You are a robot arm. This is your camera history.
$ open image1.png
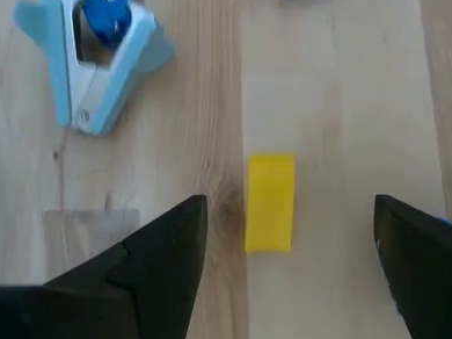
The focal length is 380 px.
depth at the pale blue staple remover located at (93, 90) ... 15 cm
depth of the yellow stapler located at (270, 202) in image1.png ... 14 cm
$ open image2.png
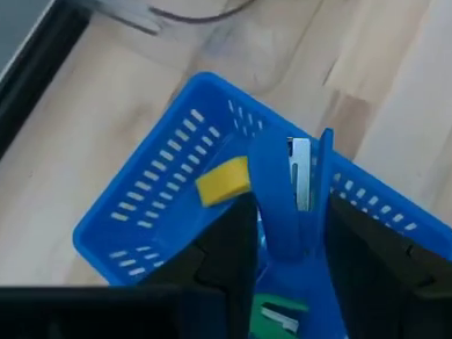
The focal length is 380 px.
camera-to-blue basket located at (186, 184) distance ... 23 cm
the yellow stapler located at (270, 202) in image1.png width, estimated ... 2 cm
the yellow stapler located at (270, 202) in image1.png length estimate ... 4 cm
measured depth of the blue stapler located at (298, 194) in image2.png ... 11 cm
